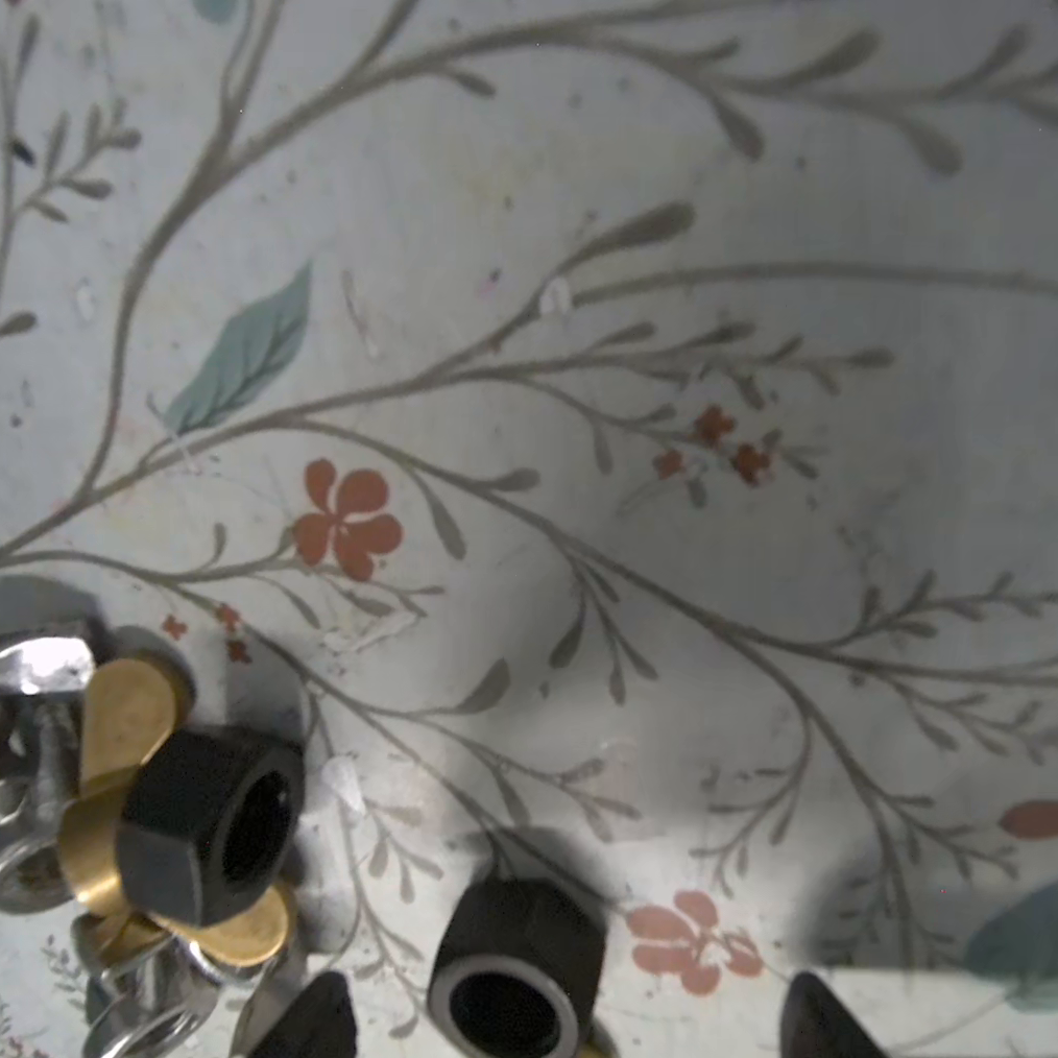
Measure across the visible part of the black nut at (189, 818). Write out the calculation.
Real size ≈ 2.3 cm
Edge pixels: (126, 796), (284, 852)
Size in pixels = sqrt((284 - 126)^2 + (852 - 796)^2) = 168 px
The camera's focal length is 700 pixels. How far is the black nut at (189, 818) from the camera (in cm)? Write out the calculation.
Distance from the camera = focal length * real size / size in pixels = 700 * 2.3 / 168 = 9.6 cm
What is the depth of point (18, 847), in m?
0.11
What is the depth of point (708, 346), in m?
0.08
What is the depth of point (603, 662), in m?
0.09
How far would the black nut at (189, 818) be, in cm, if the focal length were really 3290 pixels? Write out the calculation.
Distance from the camera = focal length * real size / size in pixels = 3290 * 2.3 / 168 = 45.0 cm
